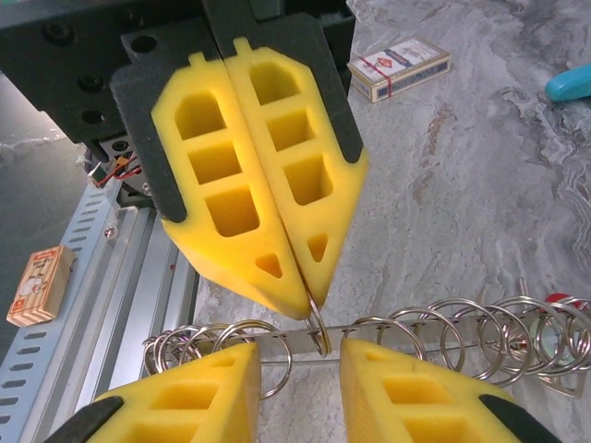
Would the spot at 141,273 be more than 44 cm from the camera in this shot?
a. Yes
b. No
b.
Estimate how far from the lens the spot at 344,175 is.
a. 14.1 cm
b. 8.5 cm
b.
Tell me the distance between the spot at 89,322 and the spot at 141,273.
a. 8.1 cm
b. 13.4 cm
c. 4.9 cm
c.
